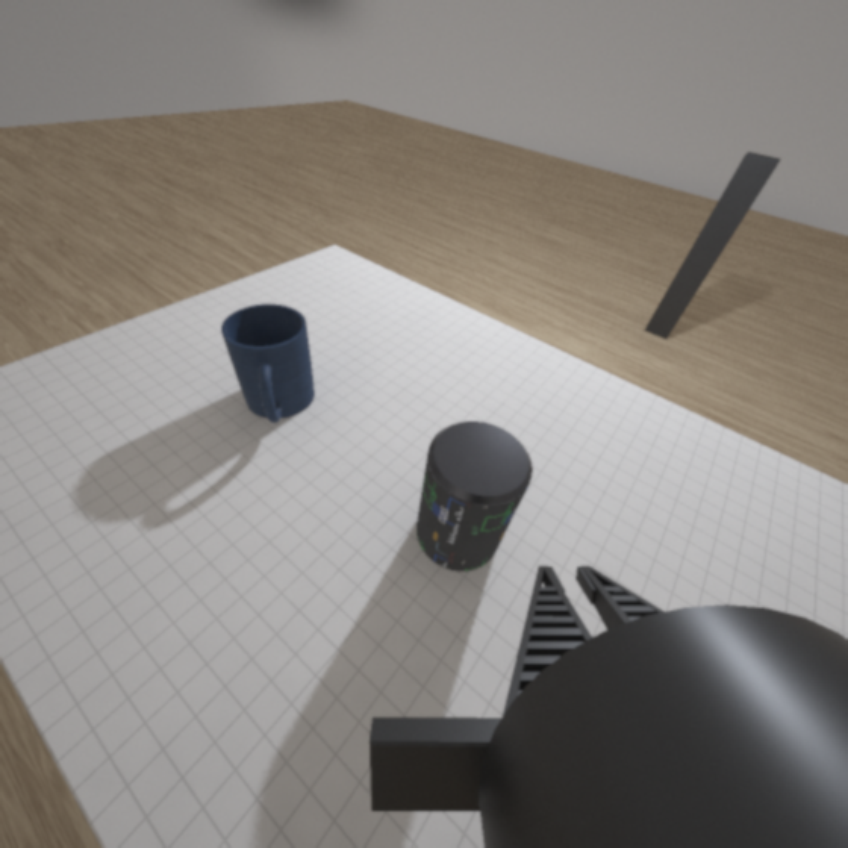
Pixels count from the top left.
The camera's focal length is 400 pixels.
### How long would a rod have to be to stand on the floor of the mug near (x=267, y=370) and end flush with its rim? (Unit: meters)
0.09

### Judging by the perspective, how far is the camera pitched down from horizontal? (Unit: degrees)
46

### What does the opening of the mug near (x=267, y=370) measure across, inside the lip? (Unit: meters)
0.07

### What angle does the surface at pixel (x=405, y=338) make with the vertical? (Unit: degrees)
90

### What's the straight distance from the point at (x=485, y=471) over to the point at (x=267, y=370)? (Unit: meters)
0.22

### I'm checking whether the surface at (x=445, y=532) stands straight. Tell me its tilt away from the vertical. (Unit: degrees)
0

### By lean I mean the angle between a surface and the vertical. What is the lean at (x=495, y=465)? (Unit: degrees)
90

